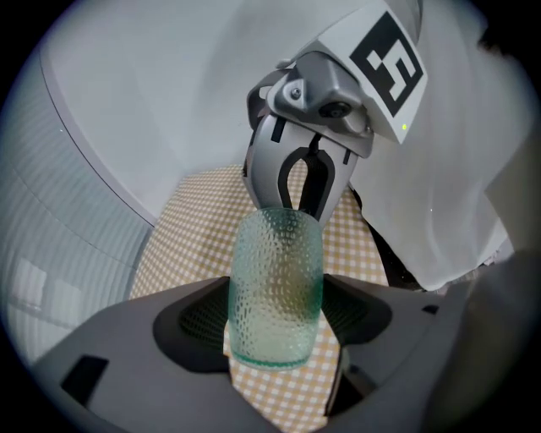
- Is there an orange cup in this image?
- no
